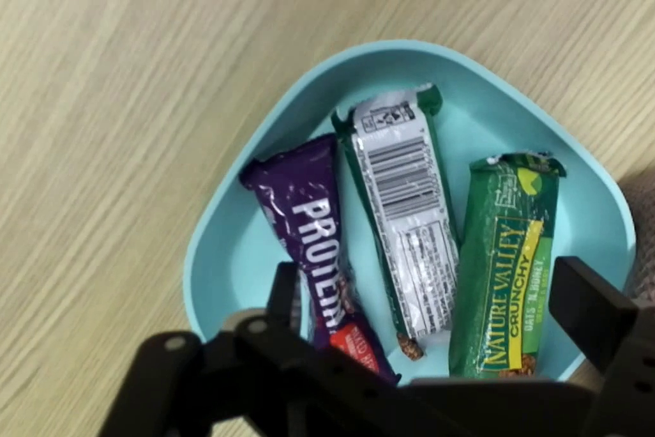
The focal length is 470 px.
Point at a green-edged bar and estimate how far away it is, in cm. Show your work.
Location: (404, 184)
Endpoints: (381, 93), (450, 322)
Span in pixels = √((450 - 381)² + (322 - 93)²) = 239 px
True span ≈ 11.0 cm
Depth = focal length × true span / span in pixels = 470 × 11.0 / 239 = 21.6 cm
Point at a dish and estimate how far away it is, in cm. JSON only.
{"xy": [404, 46], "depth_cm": 18.8}
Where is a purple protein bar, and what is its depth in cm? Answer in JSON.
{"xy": [302, 191], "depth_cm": 20.3}
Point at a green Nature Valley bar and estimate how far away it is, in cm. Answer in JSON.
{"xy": [497, 275], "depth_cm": 19.8}
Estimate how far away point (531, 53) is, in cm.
21.7
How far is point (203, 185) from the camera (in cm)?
23.5
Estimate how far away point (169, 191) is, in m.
0.24
